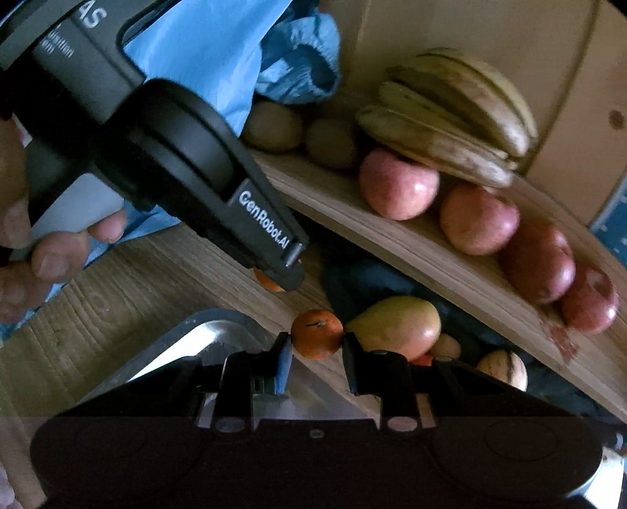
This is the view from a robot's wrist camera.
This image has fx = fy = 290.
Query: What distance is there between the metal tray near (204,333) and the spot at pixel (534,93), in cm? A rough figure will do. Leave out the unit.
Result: 35
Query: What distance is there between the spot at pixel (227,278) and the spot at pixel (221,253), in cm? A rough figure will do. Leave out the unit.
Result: 3
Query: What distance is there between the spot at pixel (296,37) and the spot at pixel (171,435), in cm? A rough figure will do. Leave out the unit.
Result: 28
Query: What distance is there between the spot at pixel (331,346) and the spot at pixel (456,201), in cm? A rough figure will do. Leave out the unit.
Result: 17
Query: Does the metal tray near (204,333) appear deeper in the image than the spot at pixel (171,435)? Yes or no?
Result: yes
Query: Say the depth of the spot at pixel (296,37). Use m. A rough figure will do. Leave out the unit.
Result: 0.19
